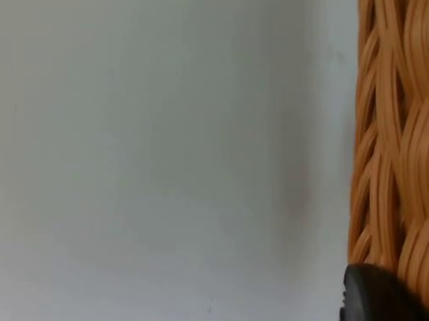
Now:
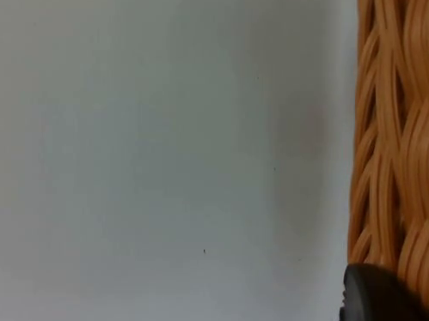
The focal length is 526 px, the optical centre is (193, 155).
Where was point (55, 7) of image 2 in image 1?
[70, 95]
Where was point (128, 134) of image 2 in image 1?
[136, 210]
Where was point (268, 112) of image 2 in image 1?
[269, 184]
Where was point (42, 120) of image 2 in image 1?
[56, 200]
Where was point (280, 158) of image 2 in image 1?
[281, 227]
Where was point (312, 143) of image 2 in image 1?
[311, 212]
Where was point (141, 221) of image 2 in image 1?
[147, 293]
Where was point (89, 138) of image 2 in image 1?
[100, 215]
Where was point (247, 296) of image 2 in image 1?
out of view
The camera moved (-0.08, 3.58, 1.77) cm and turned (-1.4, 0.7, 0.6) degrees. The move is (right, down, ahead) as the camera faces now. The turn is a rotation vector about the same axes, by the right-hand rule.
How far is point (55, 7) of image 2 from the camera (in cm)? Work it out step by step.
In image 1: (70, 95)
Lens distortion: small
With the camera's turn undone = (70, 95) rotated by (1.4, -0.7, -0.6) degrees = (62, 83)
Shift in y = 83 - 7 = 76 px
Pixels from centre = 83 - 155 = -72 px
Depth = (focal length * move down - pixels from centre * move ahead) / shift = (526 * 3.58 - (-72) * 1.77) / 76 = (1883.08 - (-127.44)) / 76 = 2010.52 / 76 = 26.5 cm
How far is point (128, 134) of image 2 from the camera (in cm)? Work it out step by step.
In image 1: (136, 210)
Lens distortion: small
With the camera's turn undone = (136, 210) rotated by (1.4, -0.7, -0.6) degrees = (130, 198)
Shift in y = 198 - 134 = 64 px
Pixels from centre = 198 - 155 = 43 px
Depth = (focal length * move down - pixels from centre * move ahead) / shift = (526 * 3.58 - 43 * 1.77) / 64 = (1883.08 - 76.11) / 64 = 1806.97 / 64 = 28.2 cm
